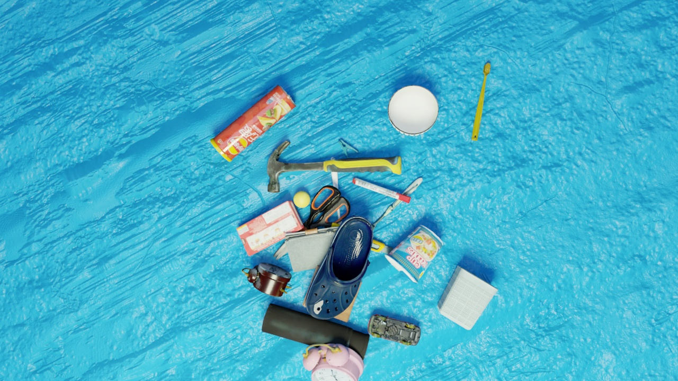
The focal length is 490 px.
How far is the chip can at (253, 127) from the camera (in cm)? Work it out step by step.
Edges: (218, 152), (287, 94)
Real span across the line of sight ≈ 21.9 cm
Span in the image = √((287 - 218)² + (152 - 94)²) = 90 px
Depth = focal length × real span / span in the image = 490 × 21.9 / 90 = 119.2 cm
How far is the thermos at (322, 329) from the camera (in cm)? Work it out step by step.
Edges: (264, 316), (367, 346)
Real span across the line of sight ≈ 24.8 cm
Span in the image = √((367 - 264)² + (346 - 316)²) = 107 px
Depth = focal length × real span / span in the image = 490 × 24.8 / 107 = 113.6 cm
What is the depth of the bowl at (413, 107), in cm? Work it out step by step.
Edges: (387, 110), (438, 110)
Real span across the line of sight ≈ 11.9 cm
Span in the image = 438 - 387 = 51 px
Depth = focal length × real span / span in the image = 490 × 11.9 / 51 = 114.3 cm
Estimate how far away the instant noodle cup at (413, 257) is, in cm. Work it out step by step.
Edges: (430, 229), (399, 271)
Real span across the line of sight ≈ 11.8 cm
Span in the image = √((430 - 399)² + (271 - 229)²) = 52 px
Depth = focal length × real span / span in the image = 490 × 11.8 / 52 = 111.2 cm
